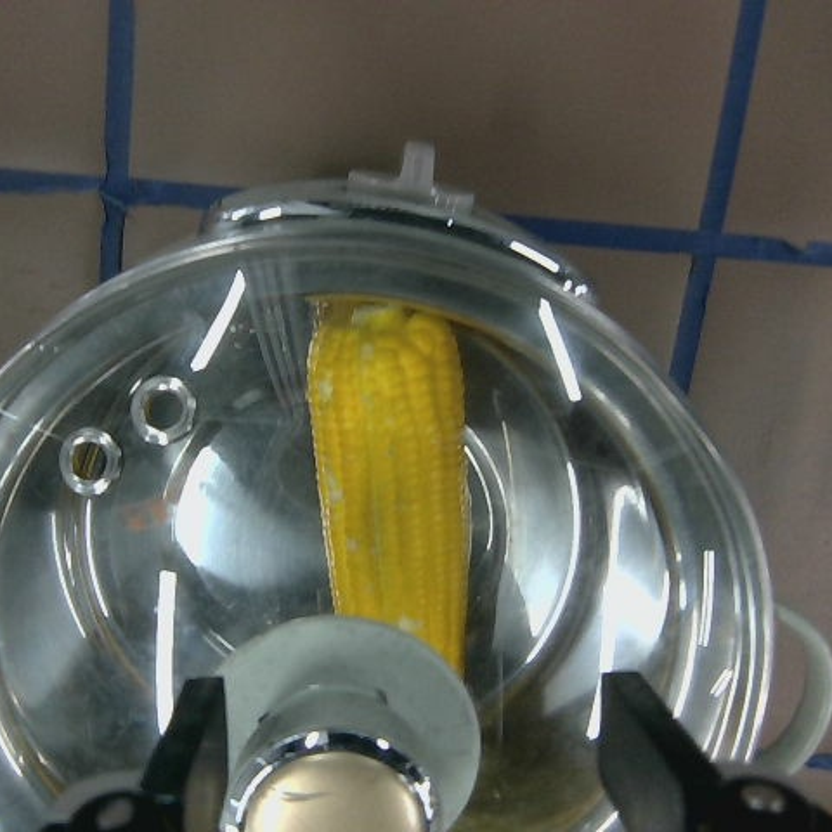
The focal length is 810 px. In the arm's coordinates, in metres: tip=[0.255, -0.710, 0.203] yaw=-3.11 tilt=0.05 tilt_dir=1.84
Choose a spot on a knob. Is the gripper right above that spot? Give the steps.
Knob: at (338, 773)
Spot straight below the gripper: (399, 644)
Offset right in the image ≈ -0.015 m
Offset up in the image ≈ -0.017 m
Image right, in the arm's axes = (cos(yaw), sin(yaw)) = (cos(-3.11), sin(-3.11)) = (-1.000, -0.032)
Image up, in the arm's axes = (-sin(yaw), cos(yaw)) = (0.032, -1.000)
Move = offset right · image right + offset up · image up = -0.015 · (-1.000, -0.032) + (-0.017) · (0.032, -1.000) = (0.014, 0.017) m
Target = tip + move = (0.255, -0.710) + (0.014, 0.017) = (0.269, -0.693) m
Distance to move = √(0.014² + 0.017²) = 0.022 m
Lined up (within 0.02 m)? 0.022 ≥ 0.02, so no
